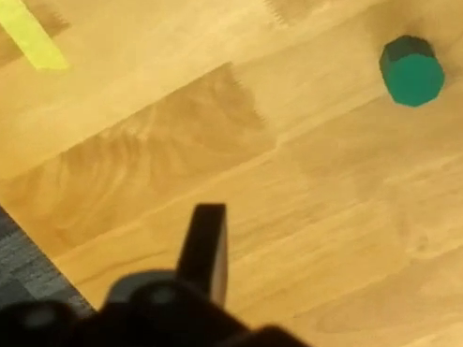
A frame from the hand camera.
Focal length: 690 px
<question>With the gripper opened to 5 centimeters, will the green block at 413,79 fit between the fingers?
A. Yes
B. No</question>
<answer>A.</answer>
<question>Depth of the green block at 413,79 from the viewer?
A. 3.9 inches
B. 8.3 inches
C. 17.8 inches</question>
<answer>C.</answer>
